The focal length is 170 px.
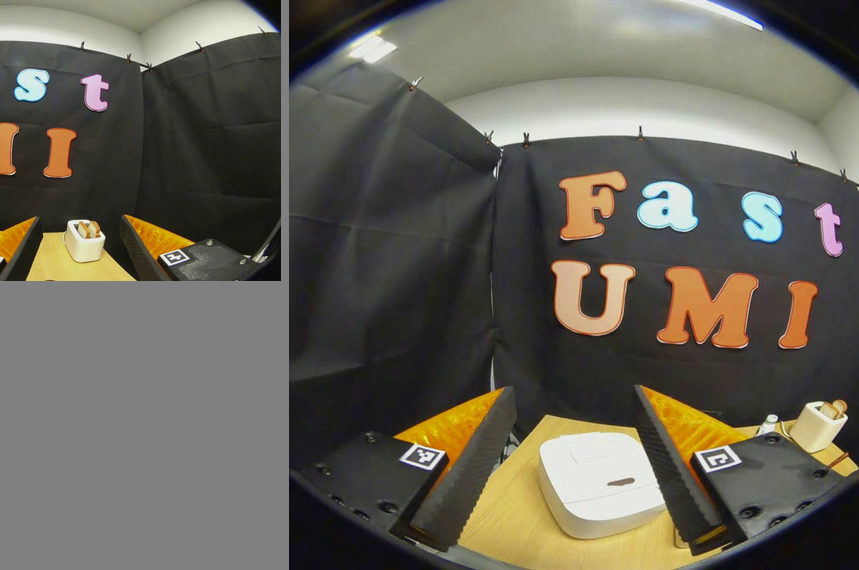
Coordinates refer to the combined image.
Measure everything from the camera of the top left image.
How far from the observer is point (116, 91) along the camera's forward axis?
109.8cm

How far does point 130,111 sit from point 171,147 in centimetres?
39.8

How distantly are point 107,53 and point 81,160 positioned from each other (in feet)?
3.115

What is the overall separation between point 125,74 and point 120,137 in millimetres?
572

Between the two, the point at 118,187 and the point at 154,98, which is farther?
the point at 154,98

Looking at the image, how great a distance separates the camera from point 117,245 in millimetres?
987

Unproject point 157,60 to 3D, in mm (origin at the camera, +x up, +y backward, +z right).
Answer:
(789, -1318, 215)

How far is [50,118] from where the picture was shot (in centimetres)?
79.5

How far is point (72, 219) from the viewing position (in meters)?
0.816

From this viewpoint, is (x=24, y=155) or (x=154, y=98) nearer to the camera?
(x=24, y=155)

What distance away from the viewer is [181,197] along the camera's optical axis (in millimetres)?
870

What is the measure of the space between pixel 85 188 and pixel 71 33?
1.397 m

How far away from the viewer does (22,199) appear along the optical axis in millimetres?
659

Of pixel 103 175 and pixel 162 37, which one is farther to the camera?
pixel 162 37

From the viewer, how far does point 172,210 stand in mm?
879

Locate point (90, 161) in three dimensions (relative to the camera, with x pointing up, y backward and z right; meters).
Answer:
(-0.141, -0.920, -0.290)

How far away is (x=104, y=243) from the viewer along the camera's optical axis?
3.053 ft

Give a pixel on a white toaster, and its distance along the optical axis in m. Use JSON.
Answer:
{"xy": [84, 240], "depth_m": 0.482}
